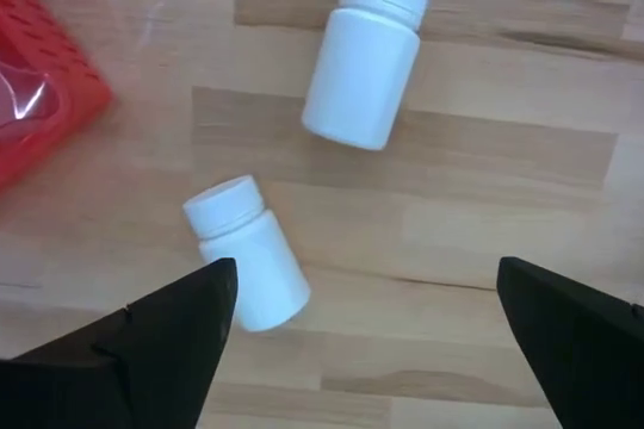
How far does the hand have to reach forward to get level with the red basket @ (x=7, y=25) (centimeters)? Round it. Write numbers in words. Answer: Eight centimetres.
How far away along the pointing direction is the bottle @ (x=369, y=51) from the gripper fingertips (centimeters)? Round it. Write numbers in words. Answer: Seven centimetres.
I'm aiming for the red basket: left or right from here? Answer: Left.
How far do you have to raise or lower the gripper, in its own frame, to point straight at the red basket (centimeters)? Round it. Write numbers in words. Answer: Up: seven centimetres.
